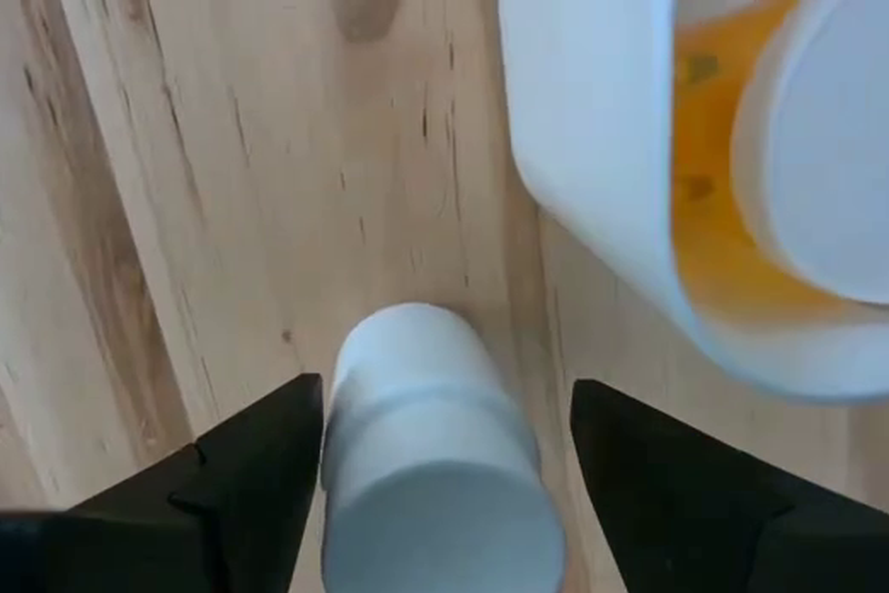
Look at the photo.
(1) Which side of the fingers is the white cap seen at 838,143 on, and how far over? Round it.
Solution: 4 cm right
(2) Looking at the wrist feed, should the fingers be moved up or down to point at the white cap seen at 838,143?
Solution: Up
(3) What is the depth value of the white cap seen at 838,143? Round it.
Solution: 7 cm
